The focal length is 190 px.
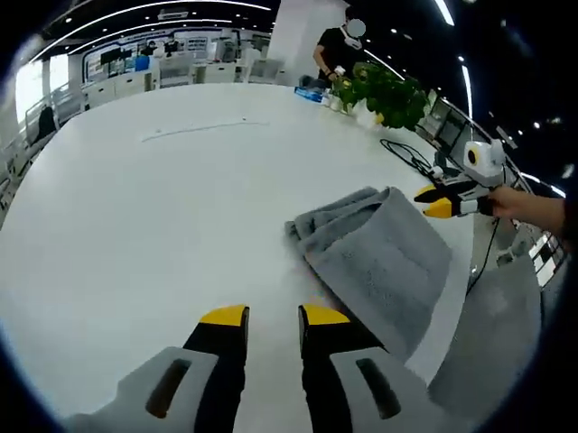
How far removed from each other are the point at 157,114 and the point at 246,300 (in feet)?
1.714

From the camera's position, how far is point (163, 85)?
1.584 meters

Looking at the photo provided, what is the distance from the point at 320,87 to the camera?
72.2 centimetres

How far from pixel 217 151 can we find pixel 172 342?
0.279 metres

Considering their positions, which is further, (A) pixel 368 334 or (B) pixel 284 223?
(B) pixel 284 223

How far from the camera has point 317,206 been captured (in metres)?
0.246

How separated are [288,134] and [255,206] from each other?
0.245 metres

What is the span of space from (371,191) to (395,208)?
5.9cm

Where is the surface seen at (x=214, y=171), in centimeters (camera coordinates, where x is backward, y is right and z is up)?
(-25.2, -9.4, 6.6)

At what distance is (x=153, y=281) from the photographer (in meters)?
0.134

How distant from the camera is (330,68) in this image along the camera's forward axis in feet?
3.719

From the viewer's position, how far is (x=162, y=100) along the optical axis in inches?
18.39

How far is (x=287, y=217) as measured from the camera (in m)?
0.219

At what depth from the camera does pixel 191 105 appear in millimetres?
443

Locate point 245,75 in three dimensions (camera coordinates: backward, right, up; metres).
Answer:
(-2.064, -0.499, 1.990)

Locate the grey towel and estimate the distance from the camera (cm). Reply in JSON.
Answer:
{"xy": [379, 257], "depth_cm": 16.6}

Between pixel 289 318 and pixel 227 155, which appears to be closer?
pixel 289 318

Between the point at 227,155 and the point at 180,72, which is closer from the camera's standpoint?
the point at 227,155
